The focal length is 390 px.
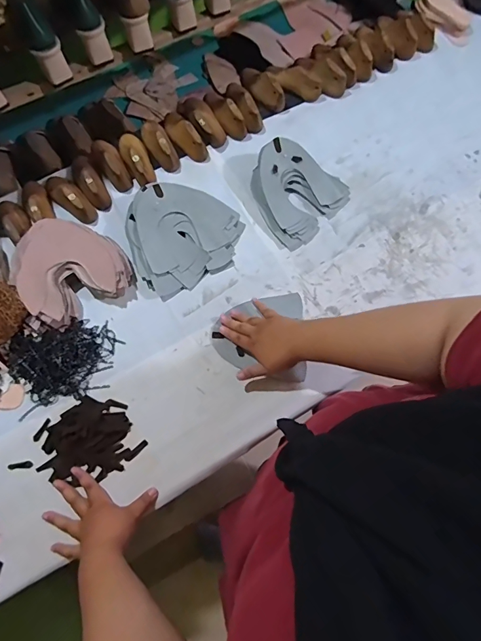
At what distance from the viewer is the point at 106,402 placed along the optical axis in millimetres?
665

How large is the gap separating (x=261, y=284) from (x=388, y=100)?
546 millimetres

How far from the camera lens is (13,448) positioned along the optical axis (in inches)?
25.41

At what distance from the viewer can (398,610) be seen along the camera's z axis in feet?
0.636

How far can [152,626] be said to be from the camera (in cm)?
39.7

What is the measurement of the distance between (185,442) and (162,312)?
9.35 inches

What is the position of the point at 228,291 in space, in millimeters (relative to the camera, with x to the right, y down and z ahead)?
(-23, -54, 731)

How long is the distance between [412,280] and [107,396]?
59.7 centimetres

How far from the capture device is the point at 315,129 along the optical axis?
32.95 inches

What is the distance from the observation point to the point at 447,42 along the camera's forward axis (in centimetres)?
92.2

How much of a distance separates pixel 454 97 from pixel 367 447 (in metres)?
0.944

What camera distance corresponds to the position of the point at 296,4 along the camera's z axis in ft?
3.927

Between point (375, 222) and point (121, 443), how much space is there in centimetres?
62.9

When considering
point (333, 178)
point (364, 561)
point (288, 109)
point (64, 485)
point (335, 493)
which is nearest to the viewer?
point (364, 561)

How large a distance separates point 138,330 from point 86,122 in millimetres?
687

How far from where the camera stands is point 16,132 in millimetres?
1078

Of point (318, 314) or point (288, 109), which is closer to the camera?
point (318, 314)

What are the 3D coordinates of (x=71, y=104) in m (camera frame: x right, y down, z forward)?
(-0.478, -0.612, 1.095)

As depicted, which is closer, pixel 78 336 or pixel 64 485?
pixel 64 485

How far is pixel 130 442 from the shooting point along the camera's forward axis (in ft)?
2.108

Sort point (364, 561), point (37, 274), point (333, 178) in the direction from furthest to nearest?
1. point (333, 178)
2. point (37, 274)
3. point (364, 561)

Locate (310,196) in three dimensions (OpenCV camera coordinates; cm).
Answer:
(14.2, -25.3, 78.7)

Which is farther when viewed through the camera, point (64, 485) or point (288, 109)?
point (288, 109)
